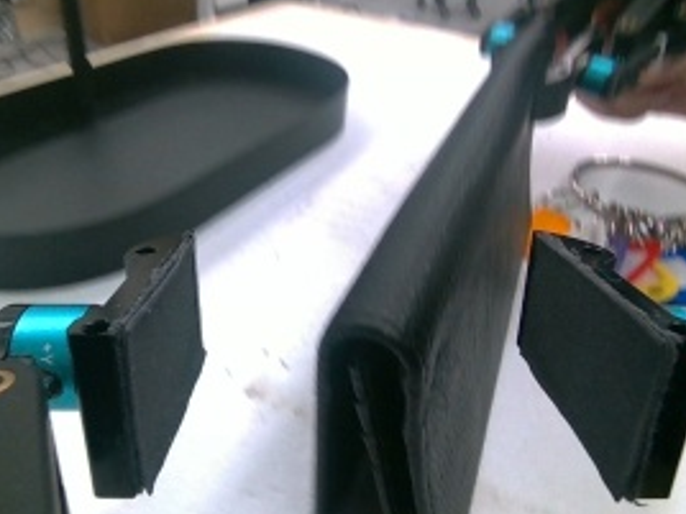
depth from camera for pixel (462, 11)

3439 mm

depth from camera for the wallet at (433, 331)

84 mm

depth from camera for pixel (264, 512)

160 mm

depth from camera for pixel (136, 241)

235 mm

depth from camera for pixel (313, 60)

410 mm

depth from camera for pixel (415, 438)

81 mm

